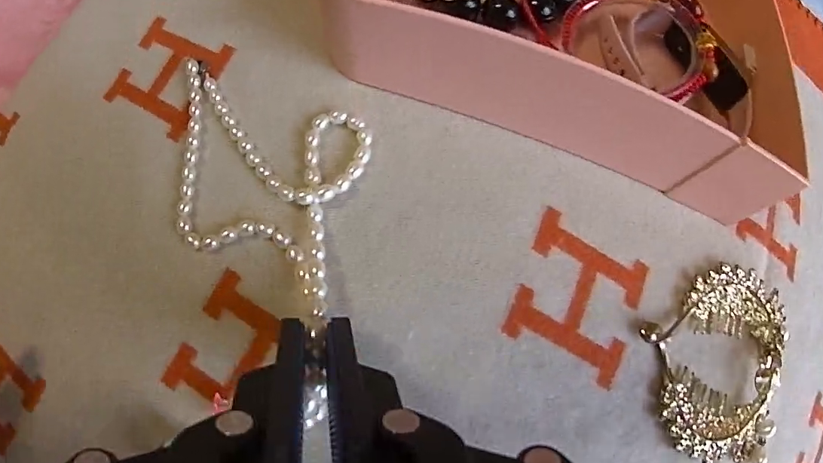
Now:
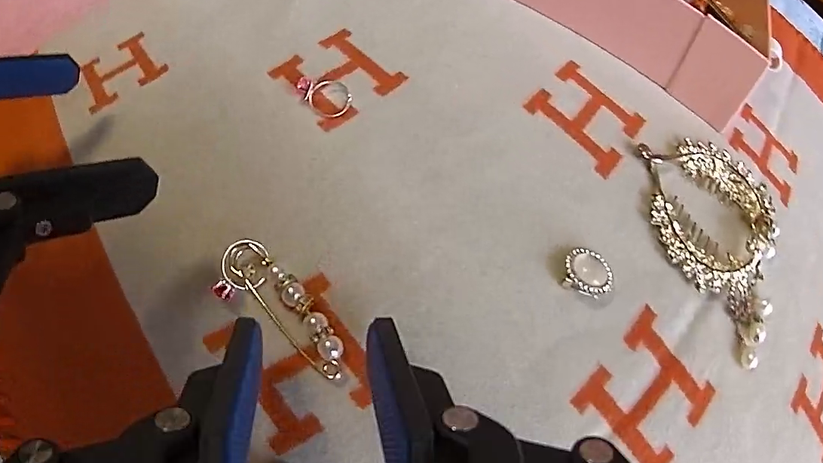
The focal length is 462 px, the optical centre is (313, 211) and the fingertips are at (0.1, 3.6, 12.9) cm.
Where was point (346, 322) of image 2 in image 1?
out of view
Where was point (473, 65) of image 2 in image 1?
[422, 284]
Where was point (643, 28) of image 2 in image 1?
[640, 139]
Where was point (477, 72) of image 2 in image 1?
[430, 295]
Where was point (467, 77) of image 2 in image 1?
[420, 310]
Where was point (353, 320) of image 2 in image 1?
out of view
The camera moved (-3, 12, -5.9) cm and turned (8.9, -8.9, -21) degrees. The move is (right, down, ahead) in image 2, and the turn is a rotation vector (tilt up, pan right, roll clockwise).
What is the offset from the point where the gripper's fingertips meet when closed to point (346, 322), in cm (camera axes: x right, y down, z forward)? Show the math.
Same point in image 1: out of view, so can't triangulate
Depth ≈ 14.1 cm
Right of the camera = (x - centre x) · depth / focal length = (346 - 313) · 14.1 / 462 = 1.0 cm
Down from the camera = (y - centre y) · depth / focal length = (322 - 211) · 14.1 / 462 = 3.4 cm
Offset = (right, down, depth) - fingertips = (1.0, 3.4, 14.1) - (0.1, 3.6, 12.9) = (0.9, -0.2, 1.2) cm
Would closing now pinch that exact spot? maybe
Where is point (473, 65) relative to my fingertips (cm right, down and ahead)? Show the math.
Same point in image 1: (422, 284)
Lens distortion: significant, but it mostly cancels in the depth
Without the rotation = (422, 284) rotated by (-8.9, 8.9, 21) degrees = (455, 416)
Disparity in y = 416 - 65 = 351 px
Pixels from centre = 416 - 211 = 205 px
Depth = (focal length · move down - pixels from centre · move ahead) / disparity = (462 · 12 - 205 · (-5.9)) / 351 = (5544 - (-1209.5)) / 351 = 6753.5 / 351 = 19.2 cm
Right of the camera ≈ 7.2 cm
Down from the camera ≈ -6.5 cm
Offset = (right, down, depth) - fingertips = (7.2, -6.5, 19.2) - (0.1, 3.6, 12.9) = (7.1, -10.1, 6.3) cm
Would closing now pinch that exact spot? no
